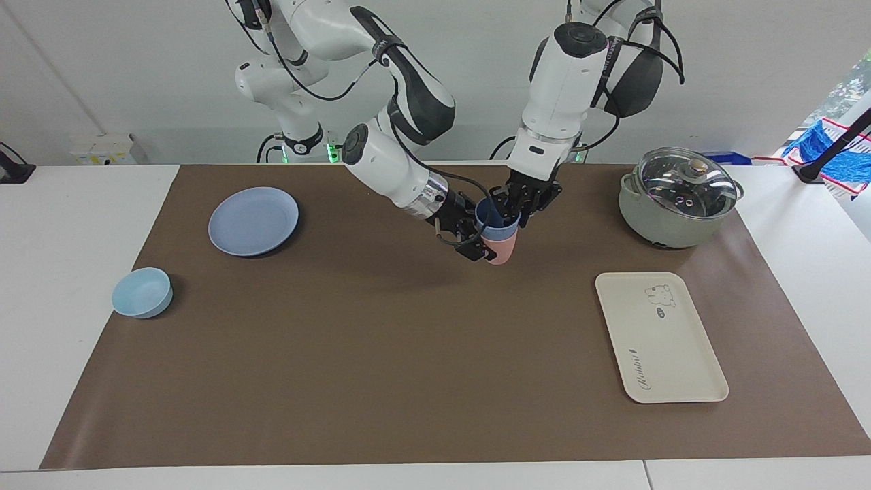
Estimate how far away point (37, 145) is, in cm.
186.1
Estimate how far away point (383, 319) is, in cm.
95.2
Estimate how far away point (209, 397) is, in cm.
84.4
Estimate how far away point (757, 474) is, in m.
0.786
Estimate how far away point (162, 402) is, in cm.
83.9
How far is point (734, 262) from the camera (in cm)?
106.5
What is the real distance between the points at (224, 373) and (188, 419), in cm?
10.1
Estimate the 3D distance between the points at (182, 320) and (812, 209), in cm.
167.7
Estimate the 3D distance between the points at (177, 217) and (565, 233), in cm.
103.4
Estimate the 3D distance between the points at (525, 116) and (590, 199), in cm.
64.2
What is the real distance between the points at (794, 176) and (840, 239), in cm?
23.6
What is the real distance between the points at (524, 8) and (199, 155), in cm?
156.7
